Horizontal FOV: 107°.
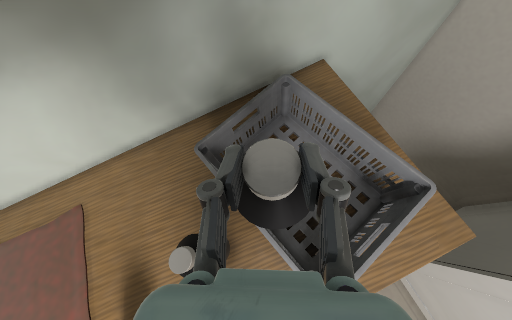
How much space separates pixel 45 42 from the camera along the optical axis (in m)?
0.331

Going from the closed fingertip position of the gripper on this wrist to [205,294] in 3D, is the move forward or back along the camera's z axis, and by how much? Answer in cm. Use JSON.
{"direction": "back", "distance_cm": 8.6}

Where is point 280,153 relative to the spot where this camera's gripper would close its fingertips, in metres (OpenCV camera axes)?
(0.006, -0.010, -0.005)

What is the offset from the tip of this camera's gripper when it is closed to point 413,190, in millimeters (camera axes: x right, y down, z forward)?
(298, 54, 236)

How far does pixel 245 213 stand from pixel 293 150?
78 millimetres

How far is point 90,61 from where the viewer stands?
384mm

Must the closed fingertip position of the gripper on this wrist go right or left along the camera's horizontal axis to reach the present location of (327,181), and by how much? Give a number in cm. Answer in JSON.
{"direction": "right", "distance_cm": 2.7}

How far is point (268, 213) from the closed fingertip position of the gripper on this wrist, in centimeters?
4.6

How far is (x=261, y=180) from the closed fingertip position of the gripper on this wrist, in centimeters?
1.5

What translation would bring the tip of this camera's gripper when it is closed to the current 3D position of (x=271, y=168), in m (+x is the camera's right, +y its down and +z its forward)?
(-0.001, 0.000, -0.008)

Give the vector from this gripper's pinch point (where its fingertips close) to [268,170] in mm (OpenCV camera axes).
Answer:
(-3, 1, -8)

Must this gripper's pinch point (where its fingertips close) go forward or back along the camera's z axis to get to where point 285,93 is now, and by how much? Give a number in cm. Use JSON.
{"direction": "forward", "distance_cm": 36.9}

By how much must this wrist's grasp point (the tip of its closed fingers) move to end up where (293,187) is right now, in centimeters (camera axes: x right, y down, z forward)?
(1.3, 1.2, -1.3)

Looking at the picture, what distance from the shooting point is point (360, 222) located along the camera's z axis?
19.07 inches

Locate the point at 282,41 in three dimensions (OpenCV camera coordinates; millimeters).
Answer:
(77, -344, 550)

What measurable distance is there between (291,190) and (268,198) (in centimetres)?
1.7

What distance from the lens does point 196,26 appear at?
0.415m

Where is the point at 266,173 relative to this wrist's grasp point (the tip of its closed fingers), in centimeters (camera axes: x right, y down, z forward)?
(-0.4, 0.3, -0.8)

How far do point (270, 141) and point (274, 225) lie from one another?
78 mm

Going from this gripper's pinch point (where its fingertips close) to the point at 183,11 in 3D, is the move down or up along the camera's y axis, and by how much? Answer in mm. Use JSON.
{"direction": "up", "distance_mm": 305}
